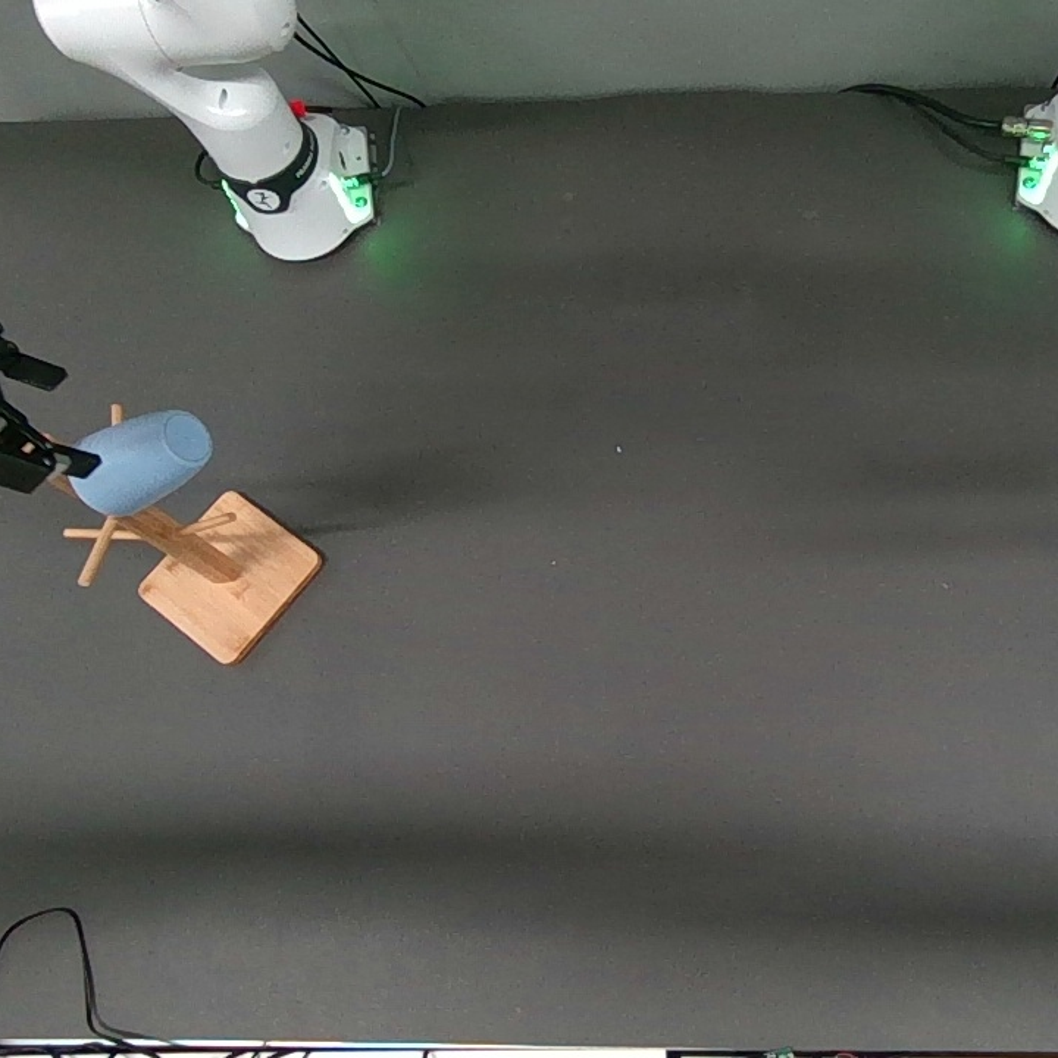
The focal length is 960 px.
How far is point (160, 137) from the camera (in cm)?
134.9
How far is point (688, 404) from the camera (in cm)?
116.8
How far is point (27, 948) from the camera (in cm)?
98.2
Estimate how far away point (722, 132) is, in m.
1.301
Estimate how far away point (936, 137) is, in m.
1.291
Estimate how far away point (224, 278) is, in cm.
126.2
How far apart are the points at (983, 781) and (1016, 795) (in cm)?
3.5
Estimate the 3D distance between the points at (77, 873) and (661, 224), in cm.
100.5
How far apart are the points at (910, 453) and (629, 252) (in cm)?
44.3
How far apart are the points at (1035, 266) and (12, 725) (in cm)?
132.5
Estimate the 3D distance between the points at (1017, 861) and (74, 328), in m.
1.309
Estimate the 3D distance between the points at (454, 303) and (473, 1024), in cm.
83.5
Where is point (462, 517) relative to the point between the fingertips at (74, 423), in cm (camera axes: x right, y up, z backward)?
20.1, -6.6, -41.0
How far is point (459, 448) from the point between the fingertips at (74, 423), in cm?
48.4
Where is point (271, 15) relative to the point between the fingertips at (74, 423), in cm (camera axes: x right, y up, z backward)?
5.3, 42.9, -22.7
